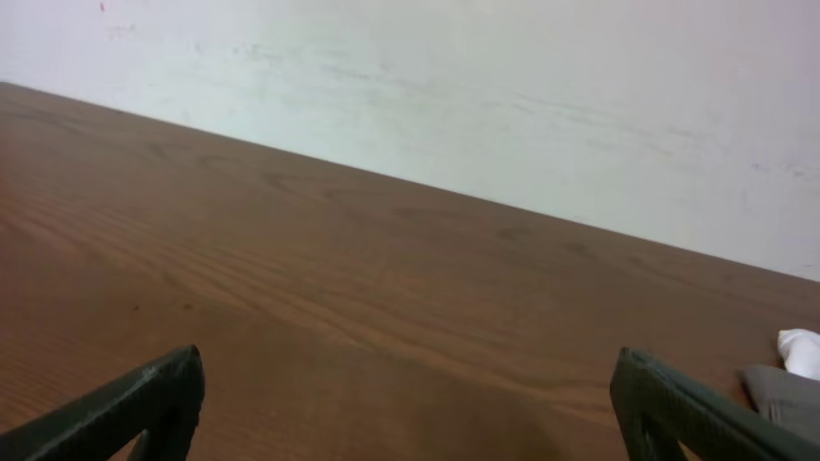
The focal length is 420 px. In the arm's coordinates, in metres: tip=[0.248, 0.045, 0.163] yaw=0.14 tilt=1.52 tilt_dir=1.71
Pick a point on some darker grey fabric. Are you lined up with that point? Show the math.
Darker grey fabric: pixel (784, 392)
Spot straight below the gripper: below the image
Gap right in the image ≈ 0.314 m
Gap up in the image ≈ 0.164 m
Image right, in the arm's axes = (cos(yaw), sin(yaw)) = (cos(0.14), sin(0.14)) = (0.990, 0.140)
Image up, in the arm's axes = (-sin(yaw), cos(yaw)) = (-0.140, 0.990)
Move = gap right * image right + gap up * image up = 0.314 * (0.990, 0.140) + 0.164 * (-0.140, 0.990) = (0.288, 0.206) m
Target = tip + move = (0.248, 0.045) + (0.288, 0.206) = (0.536, 0.251) m
Length of the move = sqrt(0.288^2 + 0.206^2) = 0.354 m
Lined up (within 0.02 m)? 0.354 >= 0.02, so no
